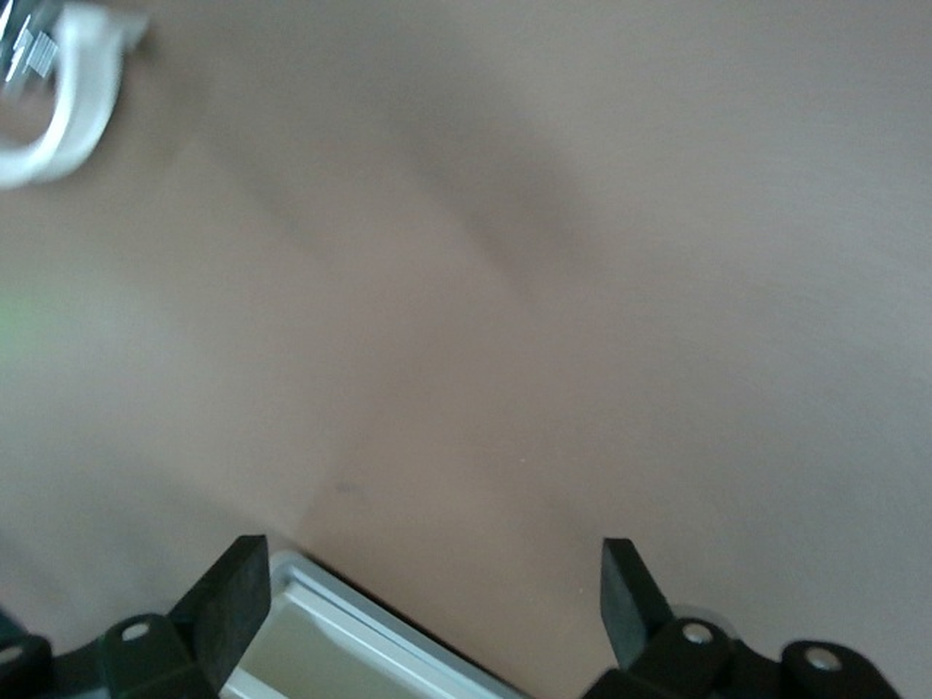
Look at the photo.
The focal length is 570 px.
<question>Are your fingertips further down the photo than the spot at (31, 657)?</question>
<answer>No.</answer>
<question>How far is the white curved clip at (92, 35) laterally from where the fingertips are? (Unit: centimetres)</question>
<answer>The lateral move that lines the hand up with the white curved clip at (92, 35) is 16 centimetres to the left.</answer>
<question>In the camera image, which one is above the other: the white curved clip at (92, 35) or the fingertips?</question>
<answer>In the camera image, the white curved clip at (92, 35) is above the fingertips.</answer>
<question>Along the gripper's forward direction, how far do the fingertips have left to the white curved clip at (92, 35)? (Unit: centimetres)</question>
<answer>The approach-axis offset between the TCP and the white curved clip at (92, 35) is 11 centimetres.</answer>
